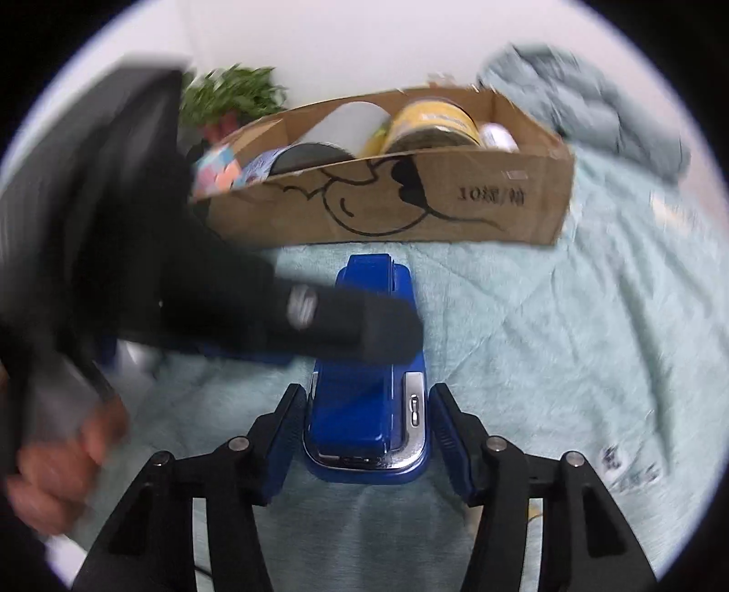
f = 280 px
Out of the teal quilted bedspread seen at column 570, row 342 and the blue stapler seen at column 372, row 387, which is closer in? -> The blue stapler.
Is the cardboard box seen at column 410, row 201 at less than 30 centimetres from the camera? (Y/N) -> Y.
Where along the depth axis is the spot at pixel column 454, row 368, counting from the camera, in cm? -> Roughly 14.7 centimetres.
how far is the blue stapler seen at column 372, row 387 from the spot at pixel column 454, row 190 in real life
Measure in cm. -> Roughly 12.6 centimetres.
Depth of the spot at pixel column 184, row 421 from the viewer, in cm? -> Roughly 16.0 centimetres.
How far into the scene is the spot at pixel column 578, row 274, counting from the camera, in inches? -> Roughly 6.3 inches.
